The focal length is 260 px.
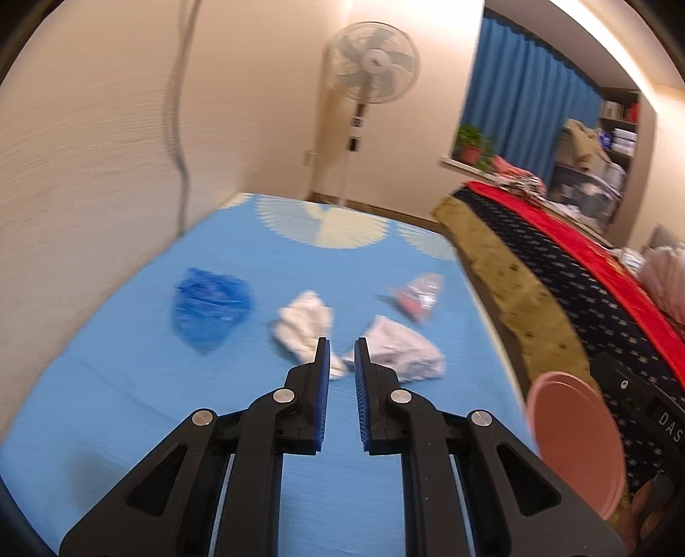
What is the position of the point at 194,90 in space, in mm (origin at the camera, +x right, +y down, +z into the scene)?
(-208, -266, 254)

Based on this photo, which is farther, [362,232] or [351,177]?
[351,177]

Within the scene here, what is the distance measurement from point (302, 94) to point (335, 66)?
0.338 metres

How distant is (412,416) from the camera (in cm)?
6.8

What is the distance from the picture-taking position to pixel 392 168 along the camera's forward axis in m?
1.444

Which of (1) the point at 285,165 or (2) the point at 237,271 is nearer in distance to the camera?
(2) the point at 237,271

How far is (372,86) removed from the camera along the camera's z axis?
3.282 ft

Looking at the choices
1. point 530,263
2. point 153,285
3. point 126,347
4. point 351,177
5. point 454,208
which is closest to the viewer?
point 126,347

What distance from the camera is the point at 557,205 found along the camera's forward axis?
1.558 meters

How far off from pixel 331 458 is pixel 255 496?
0.463 ft

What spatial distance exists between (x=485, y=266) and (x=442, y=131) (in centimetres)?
102.6

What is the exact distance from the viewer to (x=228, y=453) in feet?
0.206

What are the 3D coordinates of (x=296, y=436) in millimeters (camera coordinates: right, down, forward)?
(-13, 44, 65)

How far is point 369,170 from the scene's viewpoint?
4.780ft

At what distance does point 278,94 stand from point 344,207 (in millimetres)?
953

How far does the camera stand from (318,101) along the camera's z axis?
107.8 centimetres

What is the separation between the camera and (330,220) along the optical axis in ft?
1.642
